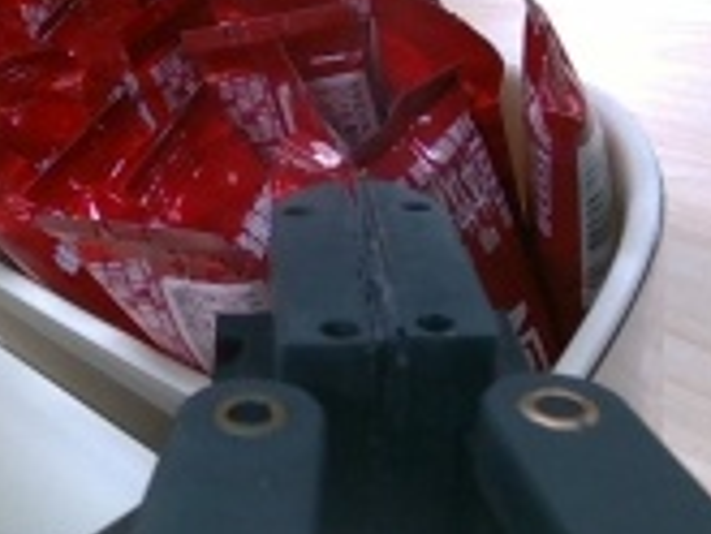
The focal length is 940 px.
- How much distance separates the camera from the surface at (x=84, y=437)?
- Its depth is about 14.1cm.
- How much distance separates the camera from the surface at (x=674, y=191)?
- Its depth is about 31.5cm.
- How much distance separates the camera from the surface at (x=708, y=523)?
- Its depth is about 6.2cm.
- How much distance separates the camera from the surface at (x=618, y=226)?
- Its depth is about 13.0cm.
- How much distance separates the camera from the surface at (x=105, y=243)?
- Its depth is about 12.3cm.
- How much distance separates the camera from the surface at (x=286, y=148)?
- Its depth is about 13.6cm.
